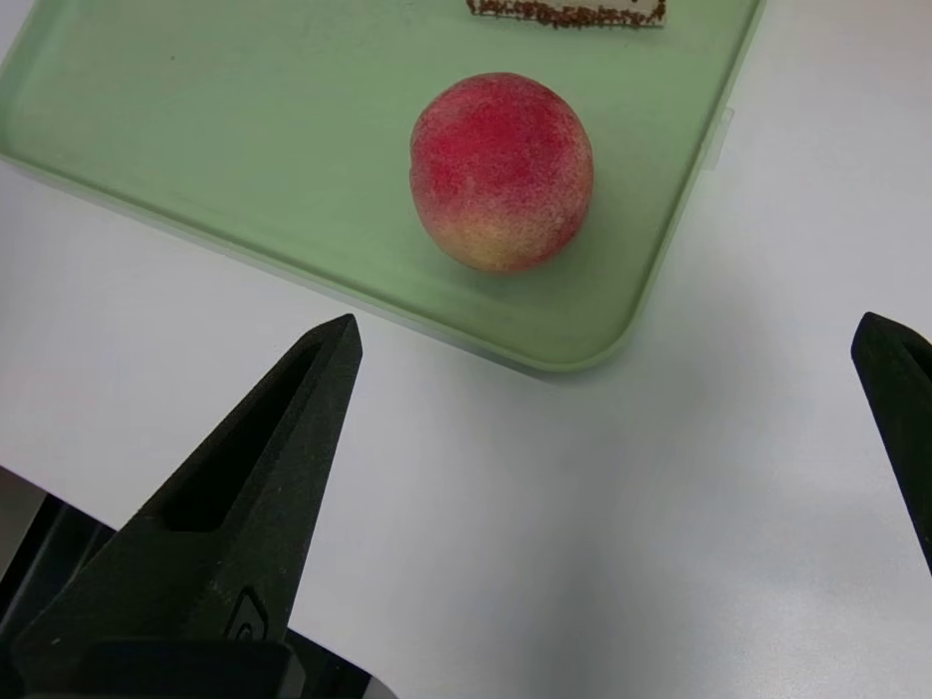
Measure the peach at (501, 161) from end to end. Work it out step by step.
True size ≈ 7.2 cm
Edge pixels: (501, 73), (501, 271)
Size in pixels = 271 - 73 = 198 px
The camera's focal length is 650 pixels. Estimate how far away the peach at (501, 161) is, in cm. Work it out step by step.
Distance from the camera = focal length * true size / size in pixels = 650 * 7.2 / 198 = 23.6 cm
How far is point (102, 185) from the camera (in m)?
0.34
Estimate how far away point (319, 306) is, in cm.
30.5
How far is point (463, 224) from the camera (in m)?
0.24
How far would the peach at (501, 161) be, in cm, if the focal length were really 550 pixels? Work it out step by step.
Distance from the camera = focal length * true size / size in pixels = 550 * 7.2 / 198 = 20.0 cm
